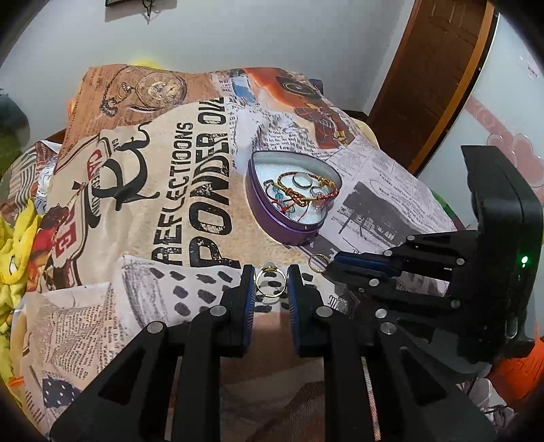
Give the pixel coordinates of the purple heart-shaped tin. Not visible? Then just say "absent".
column 272, row 218
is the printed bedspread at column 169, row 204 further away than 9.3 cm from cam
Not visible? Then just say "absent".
yes
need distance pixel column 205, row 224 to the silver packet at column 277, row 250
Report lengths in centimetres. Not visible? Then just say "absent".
absent
